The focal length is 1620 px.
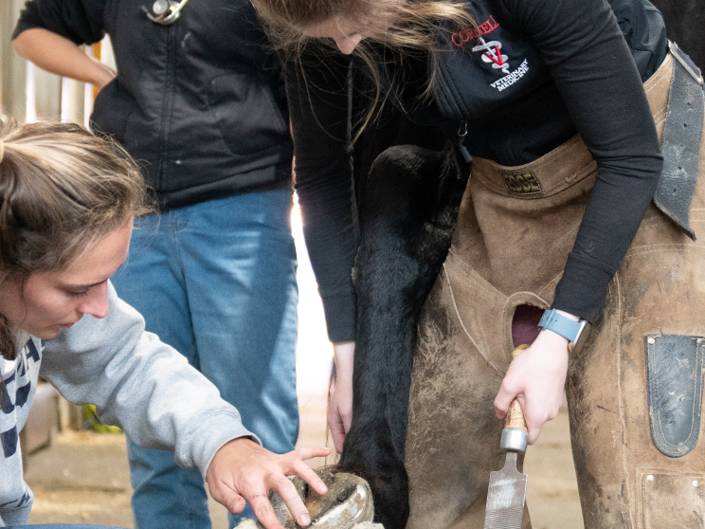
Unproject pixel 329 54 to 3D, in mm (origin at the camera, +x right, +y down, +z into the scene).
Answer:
(-27, -242, 1880)

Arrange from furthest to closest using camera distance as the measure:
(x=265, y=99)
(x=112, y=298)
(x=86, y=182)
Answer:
(x=265, y=99) → (x=112, y=298) → (x=86, y=182)

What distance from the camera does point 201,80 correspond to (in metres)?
2.59

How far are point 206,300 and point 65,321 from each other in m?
0.93

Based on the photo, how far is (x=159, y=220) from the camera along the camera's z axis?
8.56 feet

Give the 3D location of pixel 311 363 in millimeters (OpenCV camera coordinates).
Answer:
(-304, 729, 11902)

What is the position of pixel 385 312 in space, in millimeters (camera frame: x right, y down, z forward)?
(40, 59, 1979)

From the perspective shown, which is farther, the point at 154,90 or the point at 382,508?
the point at 154,90

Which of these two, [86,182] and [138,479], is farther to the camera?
[138,479]

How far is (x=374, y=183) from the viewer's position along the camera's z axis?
2.02 metres

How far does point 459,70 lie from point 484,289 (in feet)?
1.04

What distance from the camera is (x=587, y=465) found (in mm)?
1777

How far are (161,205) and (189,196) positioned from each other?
0.16ft

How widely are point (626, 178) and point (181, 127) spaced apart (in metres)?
1.07

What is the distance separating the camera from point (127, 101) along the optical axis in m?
2.66

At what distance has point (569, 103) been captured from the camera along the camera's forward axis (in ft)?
5.48

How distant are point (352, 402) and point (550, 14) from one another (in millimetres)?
579

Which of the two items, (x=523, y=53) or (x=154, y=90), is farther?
(x=154, y=90)

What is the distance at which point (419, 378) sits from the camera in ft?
6.43

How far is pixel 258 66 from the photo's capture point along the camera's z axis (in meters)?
2.60

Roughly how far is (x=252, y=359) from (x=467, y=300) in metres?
0.74

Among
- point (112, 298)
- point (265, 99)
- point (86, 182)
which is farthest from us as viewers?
point (265, 99)

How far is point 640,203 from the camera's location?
5.48 feet
